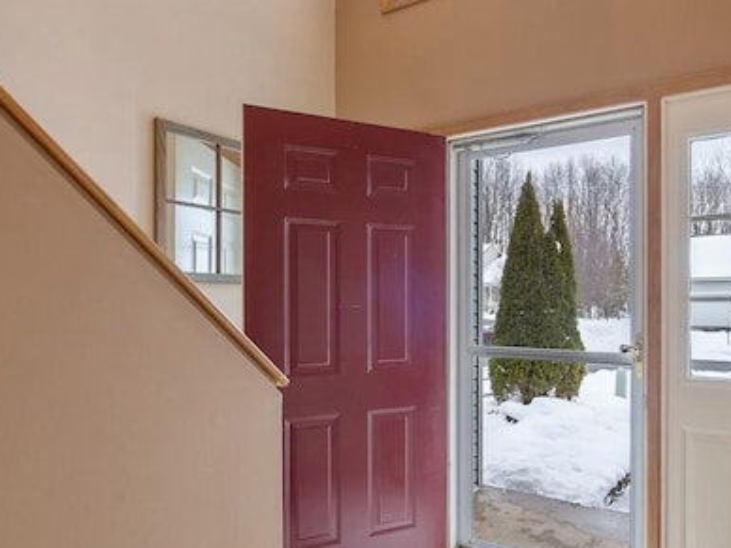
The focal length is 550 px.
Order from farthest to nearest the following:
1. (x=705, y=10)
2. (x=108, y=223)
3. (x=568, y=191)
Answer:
1. (x=568, y=191)
2. (x=705, y=10)
3. (x=108, y=223)

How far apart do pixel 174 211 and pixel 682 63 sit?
2102 millimetres

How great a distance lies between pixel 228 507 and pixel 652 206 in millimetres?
1819

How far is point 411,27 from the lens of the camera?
2885 mm

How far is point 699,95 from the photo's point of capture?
197 centimetres

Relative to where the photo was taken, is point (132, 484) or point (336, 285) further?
point (336, 285)

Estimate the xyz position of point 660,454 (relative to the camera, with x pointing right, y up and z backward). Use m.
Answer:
(1.15, -0.70, -1.99)

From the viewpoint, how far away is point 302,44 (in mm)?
3052

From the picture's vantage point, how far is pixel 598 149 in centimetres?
241

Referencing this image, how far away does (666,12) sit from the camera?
6.83ft

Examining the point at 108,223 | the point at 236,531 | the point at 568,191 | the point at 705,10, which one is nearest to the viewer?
the point at 108,223

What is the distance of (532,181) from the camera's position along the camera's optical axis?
2.63 meters

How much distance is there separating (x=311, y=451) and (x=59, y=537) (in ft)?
5.19

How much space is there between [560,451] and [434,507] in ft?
2.21

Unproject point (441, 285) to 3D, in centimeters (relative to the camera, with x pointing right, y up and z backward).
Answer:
(38, -6, -269)

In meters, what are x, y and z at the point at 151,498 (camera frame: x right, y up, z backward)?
(-0.37, -0.40, -1.01)

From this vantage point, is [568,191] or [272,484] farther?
[568,191]

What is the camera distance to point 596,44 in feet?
7.40

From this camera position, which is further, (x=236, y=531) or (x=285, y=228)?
(x=285, y=228)

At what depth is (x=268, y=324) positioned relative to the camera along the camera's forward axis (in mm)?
2367

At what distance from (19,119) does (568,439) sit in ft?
7.89

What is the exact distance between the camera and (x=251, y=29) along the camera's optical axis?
111 inches

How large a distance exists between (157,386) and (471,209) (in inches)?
81.3
